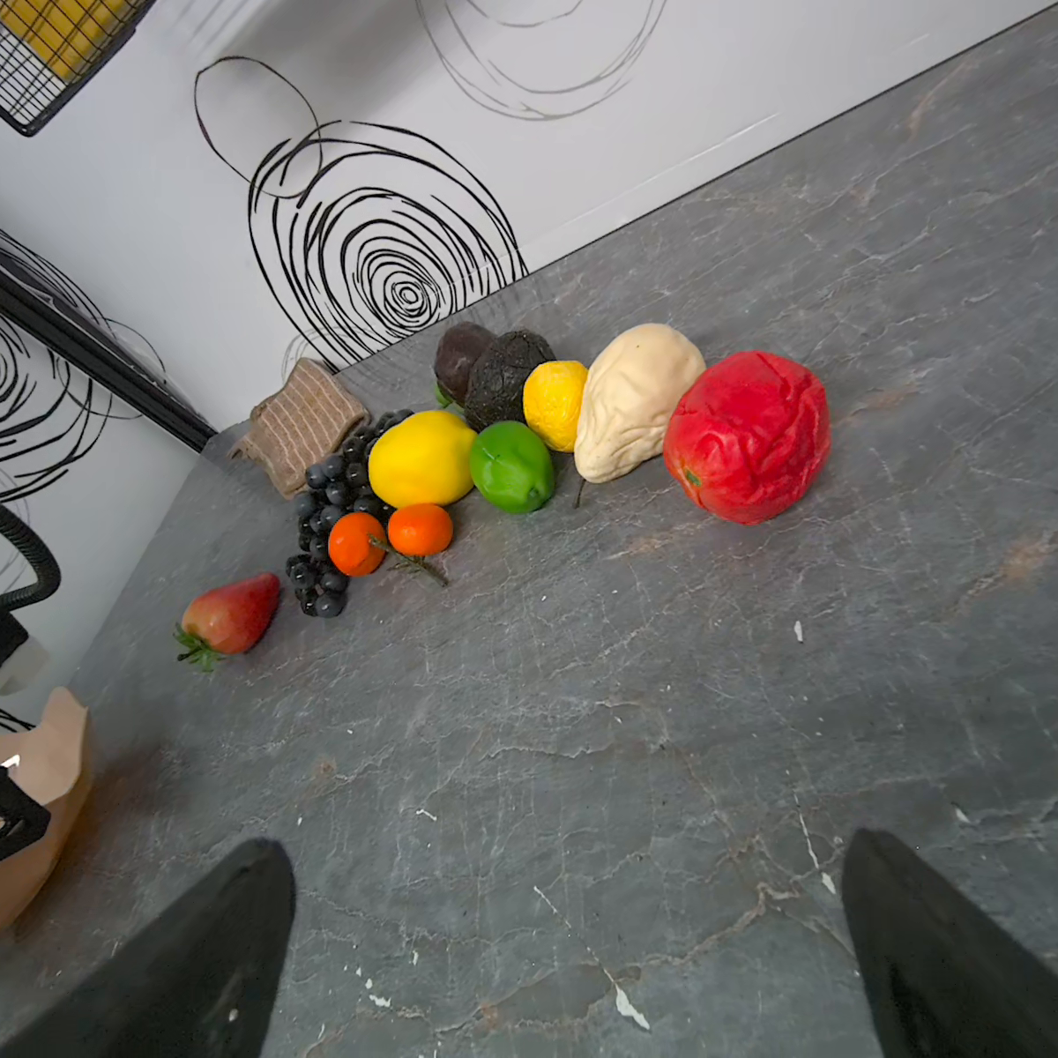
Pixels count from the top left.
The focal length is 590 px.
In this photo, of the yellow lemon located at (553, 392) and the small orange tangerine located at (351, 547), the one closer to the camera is the yellow lemon.
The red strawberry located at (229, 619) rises 49 mm from the table.
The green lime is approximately 58 mm in width.
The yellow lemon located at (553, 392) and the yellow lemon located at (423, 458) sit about 102 mm from each other.
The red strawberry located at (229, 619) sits 458 mm from the camera.
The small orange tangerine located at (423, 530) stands 35 mm high.
